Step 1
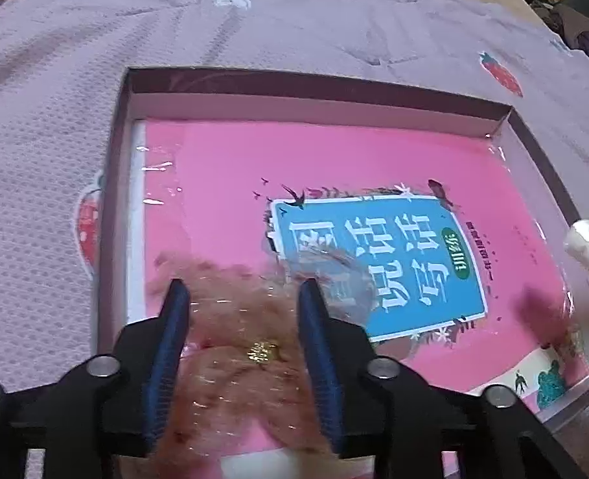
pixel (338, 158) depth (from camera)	24.6 centimetres
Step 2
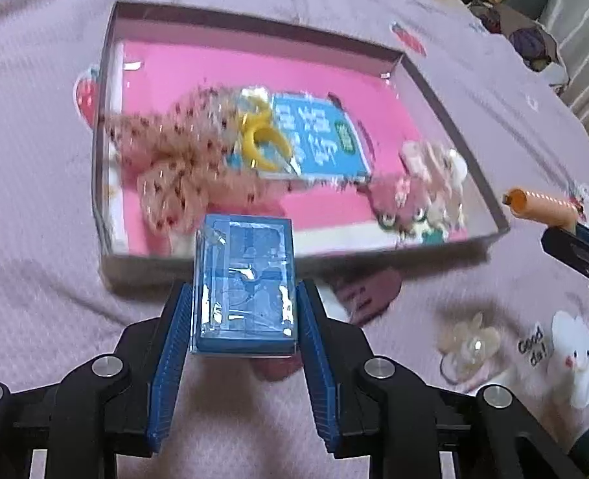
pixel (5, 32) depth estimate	22.4 centimetres
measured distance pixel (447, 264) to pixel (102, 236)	24.8 centimetres
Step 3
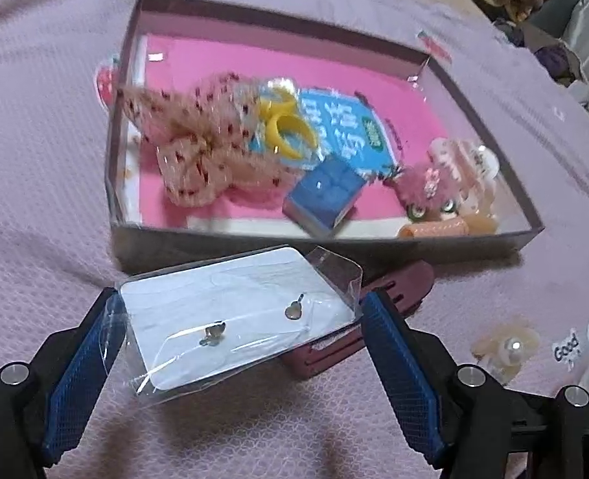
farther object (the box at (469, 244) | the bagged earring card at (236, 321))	The box
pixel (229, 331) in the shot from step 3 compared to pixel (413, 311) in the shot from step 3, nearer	Pixel (229, 331) in the shot from step 3
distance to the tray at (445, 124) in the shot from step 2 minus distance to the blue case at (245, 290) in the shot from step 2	24.5 centimetres
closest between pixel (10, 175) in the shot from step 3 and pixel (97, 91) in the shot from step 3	Pixel (10, 175) in the shot from step 3
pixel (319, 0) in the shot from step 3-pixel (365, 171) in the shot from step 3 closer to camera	Pixel (365, 171) in the shot from step 3
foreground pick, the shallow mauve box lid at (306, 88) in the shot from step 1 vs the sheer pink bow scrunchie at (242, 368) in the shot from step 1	The sheer pink bow scrunchie
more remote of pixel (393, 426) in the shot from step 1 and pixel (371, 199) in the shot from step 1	Pixel (371, 199) in the shot from step 1
